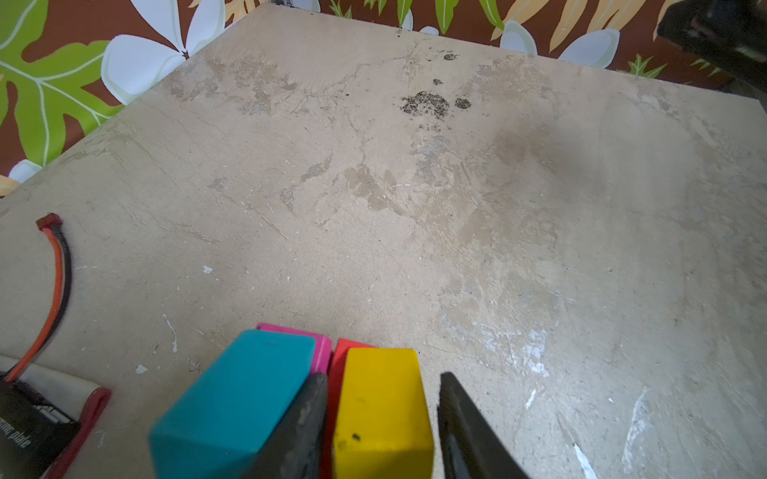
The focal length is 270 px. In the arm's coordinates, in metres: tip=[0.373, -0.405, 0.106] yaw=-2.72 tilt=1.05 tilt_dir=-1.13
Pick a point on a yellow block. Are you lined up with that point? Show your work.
Yellow block: at (380, 398)
Spot straight below the gripper: (379, 392)
Gap right in the image ≈ 0.000 m
Gap up in the image ≈ -0.002 m
Image right, in the arm's axes = (cos(yaw), sin(yaw)) = (cos(-2.72), sin(-2.72)) = (-0.912, -0.409)
Image up, in the arm's axes = (-sin(yaw), cos(yaw)) = (0.409, -0.912)
Move = gap right × image right + gap up × image up = 0.000 × (-0.912, -0.409) + (-0.002) × (0.409, -0.912) = (-0.001, 0.002) m
New position = tip + move = (0.373, -0.405) + (-0.001, 0.002) = (0.372, -0.403) m
Distance to move = √((-0.001)² + 0.002²) = 0.002 m
Lined up (within 0.02 m)? 0.002 < 0.02, so yes
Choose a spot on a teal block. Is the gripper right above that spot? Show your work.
Teal block: at (241, 394)
Spot straight below the gripper: (379, 392)
Gap right in the image ≈ -0.040 m
Gap up in the image ≈ -0.002 m
Image right, in the arm's axes = (cos(yaw), sin(yaw)) = (cos(-2.72), sin(-2.72)) = (-0.912, -0.409)
Image up, in the arm's axes = (-sin(yaw), cos(yaw)) = (0.409, -0.912)
Move = gap right × image right + gap up × image up = -0.040 × (-0.912, -0.409) + (-0.002) × (0.409, -0.912) = (0.036, 0.018) m
New position = tip + move = (0.373, -0.405) + (0.036, 0.018) = (0.409, -0.387) m
Distance to move = √(0.036² + 0.018²) = 0.040 m
Lined up (within 0.02 m)? 0.040 ≥ 0.02, so no
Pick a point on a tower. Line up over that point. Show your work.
Tower: at (322, 351)
Spot straight below the gripper: (379, 392)
Gap right in the image ≈ -0.022 m
Gap up in the image ≈ 0.013 m
Image right, in the arm's axes = (cos(yaw), sin(yaw)) = (cos(-2.72), sin(-2.72)) = (-0.912, -0.409)
Image up, in the arm's axes = (-sin(yaw), cos(yaw)) = (0.409, -0.912)
Move = gap right × image right + gap up × image up = -0.022 × (-0.912, -0.409) + 0.013 × (0.409, -0.912) = (0.025, -0.003) m
New position = tip + move = (0.373, -0.405) + (0.025, -0.003) = (0.398, -0.408) m
Distance to move = √(0.025² + (-0.003)²) = 0.025 m
Lined up before moving (within 0.02 m)? 0.025 ≥ 0.02, so no
